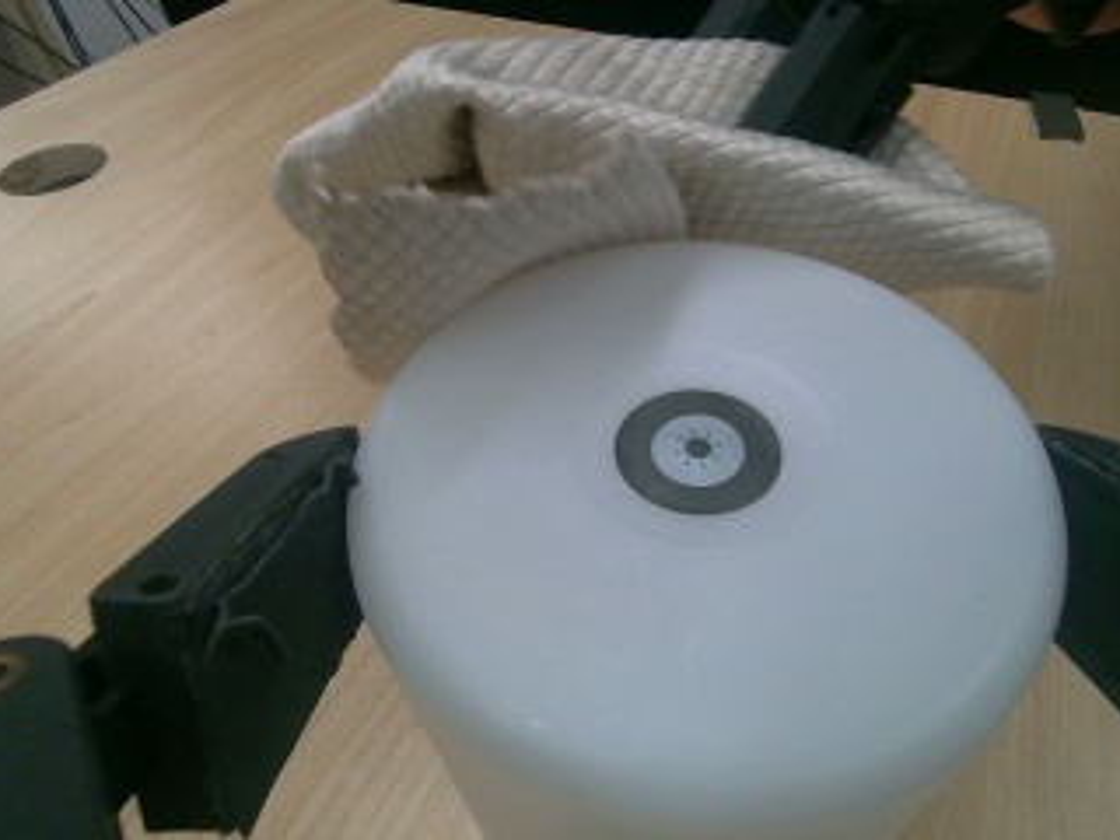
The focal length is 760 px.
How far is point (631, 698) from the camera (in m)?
0.061
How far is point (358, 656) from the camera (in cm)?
20.0
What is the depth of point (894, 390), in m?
0.082
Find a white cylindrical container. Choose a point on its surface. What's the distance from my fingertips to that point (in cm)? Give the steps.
Where the fingertips would meet: pixel (674, 470), depth ≈ 11.4 cm
White cylindrical container: pixel (708, 544), depth ≈ 7.0 cm
Ahead = object depth - fingertip depth = 7.0 - 11.4 = -4.4 cm
Right of the fingertips ≈ 0.0 cm
Down from the fingertips ≈ 0.4 cm
Total distance = √(ahead² + right² + down²) = √((-4.4)² + 0.0² + 0.4²) = 4.4 cm
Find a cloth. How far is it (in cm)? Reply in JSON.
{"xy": [530, 152], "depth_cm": 10.8}
